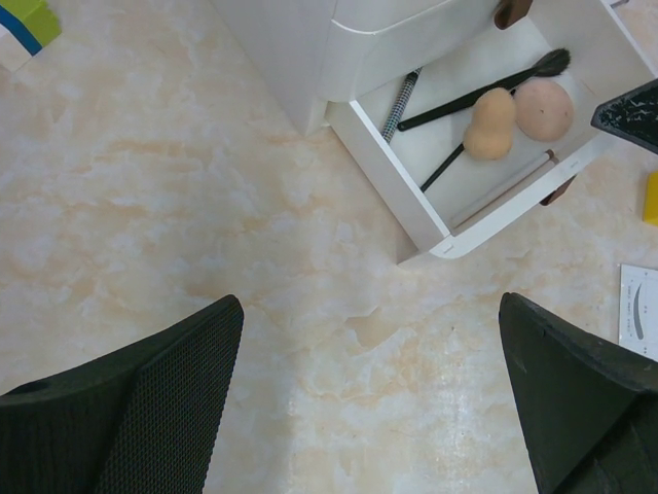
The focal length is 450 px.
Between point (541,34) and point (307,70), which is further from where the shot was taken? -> point (541,34)
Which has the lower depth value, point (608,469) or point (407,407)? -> point (608,469)
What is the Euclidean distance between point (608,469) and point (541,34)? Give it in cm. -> 43.7
